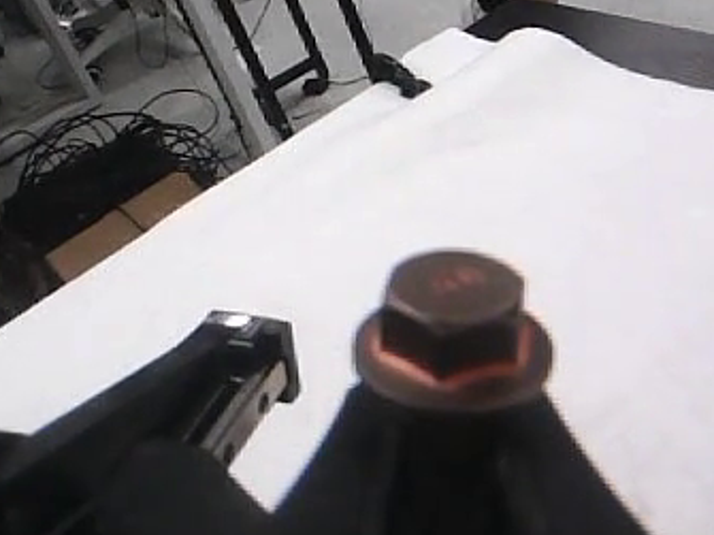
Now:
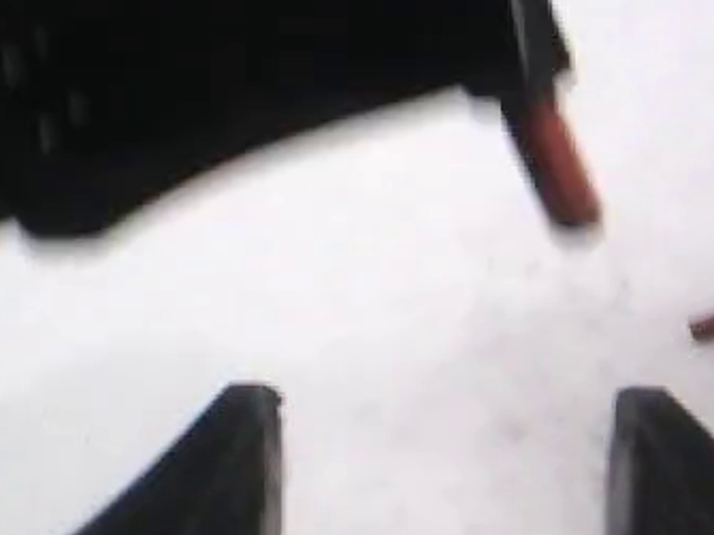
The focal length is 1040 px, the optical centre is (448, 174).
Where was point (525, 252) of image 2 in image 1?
hidden
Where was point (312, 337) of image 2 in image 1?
out of view
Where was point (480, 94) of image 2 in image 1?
moved
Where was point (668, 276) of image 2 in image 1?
[682, 500]
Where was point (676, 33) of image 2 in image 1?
[694, 235]
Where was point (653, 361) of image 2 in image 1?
out of view
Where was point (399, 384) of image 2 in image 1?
out of view
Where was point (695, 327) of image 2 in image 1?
out of view
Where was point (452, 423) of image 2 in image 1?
out of view
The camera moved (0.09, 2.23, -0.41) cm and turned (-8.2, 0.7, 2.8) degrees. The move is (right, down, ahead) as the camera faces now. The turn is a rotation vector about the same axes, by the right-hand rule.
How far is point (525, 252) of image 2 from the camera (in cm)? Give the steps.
Same point in image 1: hidden, so can't triangulate
Depth by eye ~ 48.7 cm
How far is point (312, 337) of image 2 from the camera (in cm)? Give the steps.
Same point in image 1: out of view, so can't triangulate
Depth by eye ~ 49.3 cm
